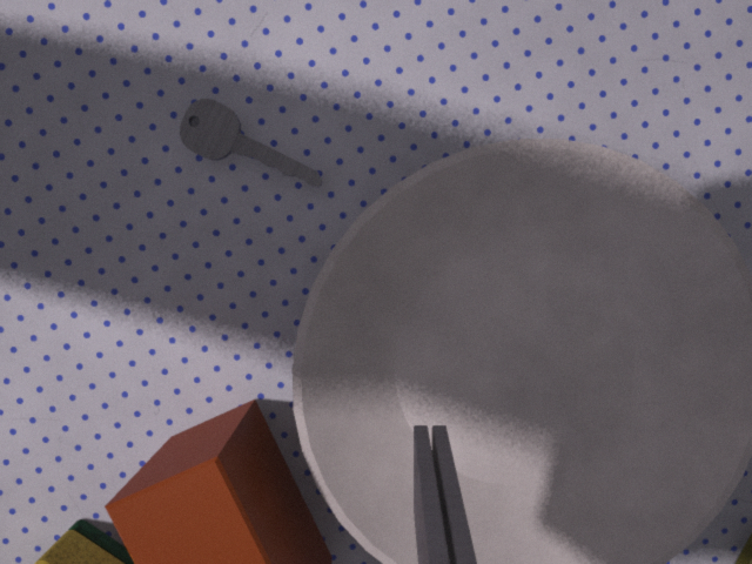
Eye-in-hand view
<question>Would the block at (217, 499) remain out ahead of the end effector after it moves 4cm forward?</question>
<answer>no</answer>
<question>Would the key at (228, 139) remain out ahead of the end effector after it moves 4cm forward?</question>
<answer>yes</answer>
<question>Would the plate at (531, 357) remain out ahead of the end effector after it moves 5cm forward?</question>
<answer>yes</answer>
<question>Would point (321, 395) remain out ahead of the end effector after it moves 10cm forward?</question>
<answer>no</answer>
